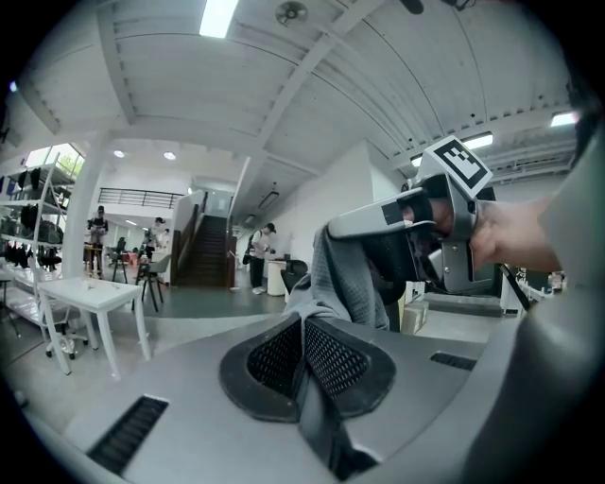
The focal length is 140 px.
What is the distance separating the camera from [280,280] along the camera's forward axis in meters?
2.909

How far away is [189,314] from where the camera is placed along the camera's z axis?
1573mm

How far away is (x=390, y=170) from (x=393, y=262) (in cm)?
274.0

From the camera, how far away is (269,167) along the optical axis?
8.709ft

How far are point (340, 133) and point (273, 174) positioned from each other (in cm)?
165.4

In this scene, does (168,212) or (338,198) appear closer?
(338,198)

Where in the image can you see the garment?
(342, 274)

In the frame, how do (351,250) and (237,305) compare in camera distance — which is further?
(237,305)

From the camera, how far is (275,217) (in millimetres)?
4504

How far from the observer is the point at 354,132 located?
5.519ft

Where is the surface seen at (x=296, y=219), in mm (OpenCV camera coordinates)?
(-109, -575, 3319)

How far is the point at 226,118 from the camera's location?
4.715 feet

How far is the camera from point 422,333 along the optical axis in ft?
5.187

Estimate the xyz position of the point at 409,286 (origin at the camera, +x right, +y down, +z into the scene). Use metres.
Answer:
(1.959, 0.770, 2.159)

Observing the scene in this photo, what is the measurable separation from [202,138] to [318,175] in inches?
83.34

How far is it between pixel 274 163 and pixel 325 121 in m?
1.280

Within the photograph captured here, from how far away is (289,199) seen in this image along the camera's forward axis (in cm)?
375.3

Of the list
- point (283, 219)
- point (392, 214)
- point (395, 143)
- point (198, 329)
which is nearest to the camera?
point (392, 214)
